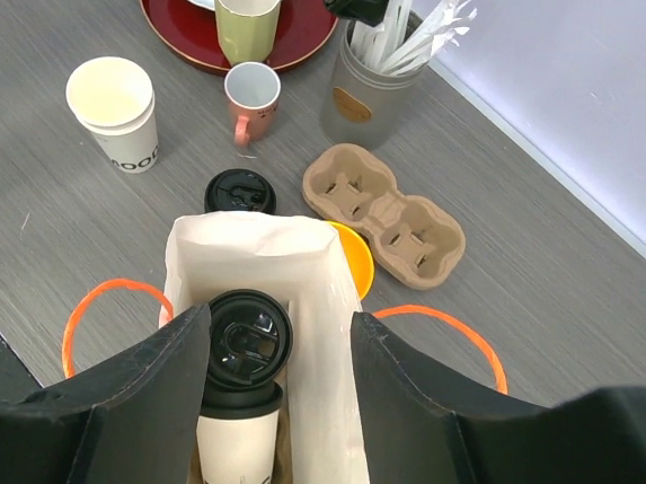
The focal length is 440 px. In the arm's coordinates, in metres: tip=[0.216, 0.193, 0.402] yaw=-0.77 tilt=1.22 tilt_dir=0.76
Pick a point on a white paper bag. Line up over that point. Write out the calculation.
White paper bag: at (286, 257)
Going straight down, the gripper lands at: (251, 384)
Offset right in the image ≈ 0.020 m
Offset up in the image ≈ 0.086 m
Image right, in the arm's axes = (cos(yaw), sin(yaw)) = (cos(-0.77), sin(-0.77)) = (0.718, -0.696)
Image up, in the arm's axes = (-sin(yaw), cos(yaw)) = (0.696, 0.718)
Move = offset right · image right + offset up · image up = 0.020 · (0.718, -0.696) + 0.086 · (0.696, 0.718) = (0.074, 0.048) m
New position = tip + move = (0.216, 0.193) + (0.074, 0.048) = (0.290, 0.241) m
Distance to move = √(0.074² + 0.048²) = 0.088 m
Lined up before moving (within 0.02 m)? 0.088 ≥ 0.02, so no
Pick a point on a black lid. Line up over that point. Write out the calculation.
Black lid: at (236, 188)
Going straight down, the gripper lands at: (251, 384)
Offset right in the image ≈ -0.025 m
Offset up in the image ≈ 0.242 m
Image right, in the arm's axes = (cos(yaw), sin(yaw)) = (cos(-0.77), sin(-0.77)) = (0.718, -0.696)
Image up, in the arm's axes = (-sin(yaw), cos(yaw)) = (0.696, 0.718)
Move = offset right · image right + offset up · image up = -0.025 · (0.718, -0.696) + 0.242 · (0.696, 0.718) = (0.150, 0.191) m
New position = tip + move = (0.216, 0.193) + (0.150, 0.191) = (0.366, 0.384) m
Distance to move = √(0.150² + 0.191²) = 0.243 m
Lined up before moving (within 0.02 m)? 0.243 ≥ 0.02, so no
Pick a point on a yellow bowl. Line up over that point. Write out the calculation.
Yellow bowl: at (359, 256)
Going straight down, the gripper lands at: (251, 384)
Offset right in the image ≈ 0.125 m
Offset up in the image ≈ 0.159 m
Image right, in the arm's axes = (cos(yaw), sin(yaw)) = (cos(-0.77), sin(-0.77)) = (0.718, -0.696)
Image up, in the arm's axes = (-sin(yaw), cos(yaw)) = (0.696, 0.718)
Move = offset right · image right + offset up · image up = 0.125 · (0.718, -0.696) + 0.159 · (0.696, 0.718) = (0.200, 0.027) m
New position = tip + move = (0.216, 0.193) + (0.200, 0.027) = (0.416, 0.220) m
Distance to move = √(0.200² + 0.027²) = 0.202 m
Lined up before moving (within 0.02 m)? 0.202 ≥ 0.02, so no
